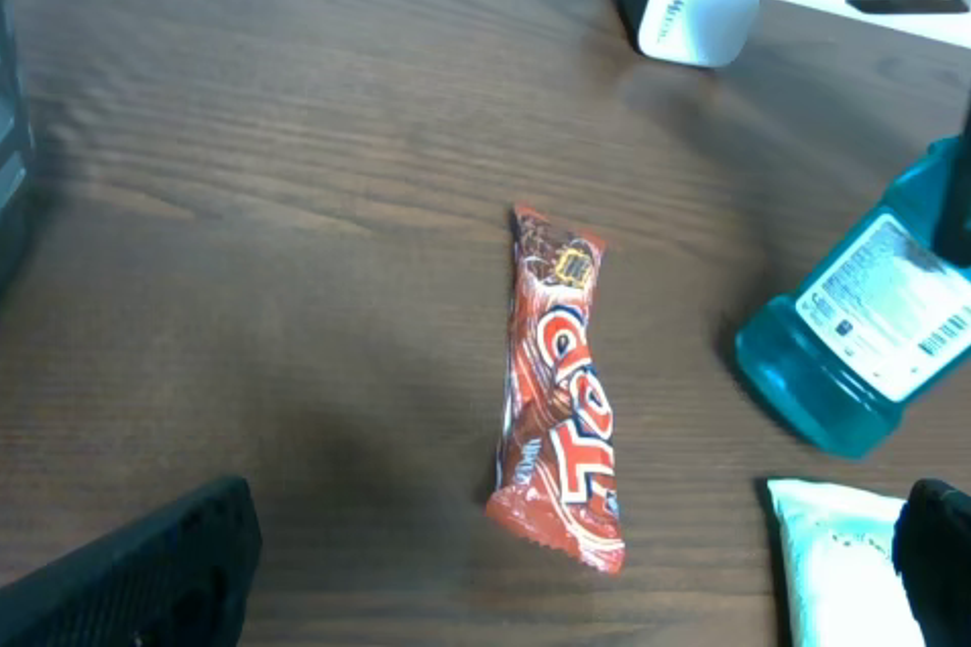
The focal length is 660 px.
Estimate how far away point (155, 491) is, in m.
0.22
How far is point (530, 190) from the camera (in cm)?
36.7
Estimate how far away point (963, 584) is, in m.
0.08
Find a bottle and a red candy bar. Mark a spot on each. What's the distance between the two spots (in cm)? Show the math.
Bottle: pixel (845, 344), depth: about 27.6 cm
Red candy bar: pixel (552, 503), depth: about 23.0 cm
Gap in the image plane: about 13.1 cm
Depth gap = 27.6 - 23.0 = 4.6 cm
Straight-line distance = sqrt(gap in the image plane^2 + depth gap^2) = sqrt(13.1^2 + 4.6^2) = 13.9 cm
